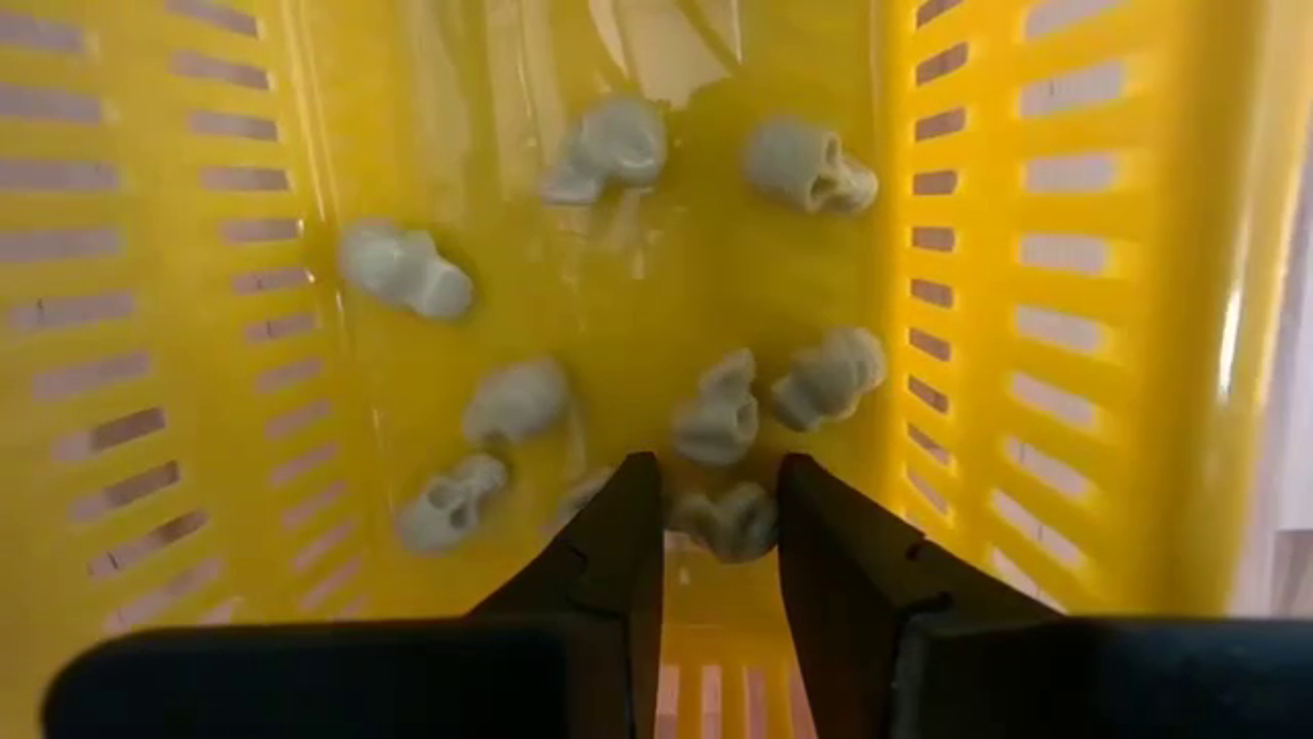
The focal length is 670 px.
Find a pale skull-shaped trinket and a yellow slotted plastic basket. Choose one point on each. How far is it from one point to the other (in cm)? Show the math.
Pale skull-shaped trinket: at (723, 520), depth ~ 10.4 cm
Yellow slotted plastic basket: at (1045, 308), depth ~ 6.4 cm
Offset in the image plane ~ 4.1 cm
Depth offset = 10.4 - 6.4 = 4.0 cm
Total distance = sqrt(offset in the image plane**2 + depth offset**2) = sqrt(4.1**2 + 4.0**2) = 5.7 cm
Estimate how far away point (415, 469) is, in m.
0.110
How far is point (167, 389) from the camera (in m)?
0.076
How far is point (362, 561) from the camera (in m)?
0.109
